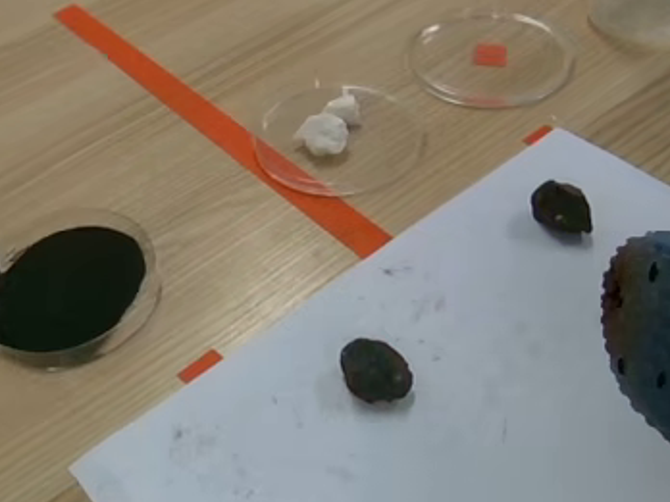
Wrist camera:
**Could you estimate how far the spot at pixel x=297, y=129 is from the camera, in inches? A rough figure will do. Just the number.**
17

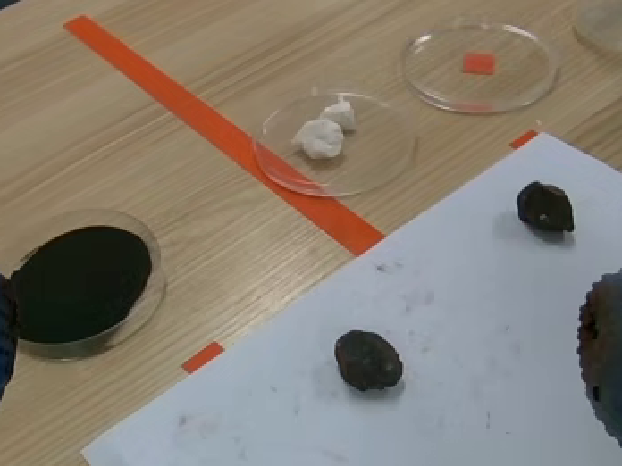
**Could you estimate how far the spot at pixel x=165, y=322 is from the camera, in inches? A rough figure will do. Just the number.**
13

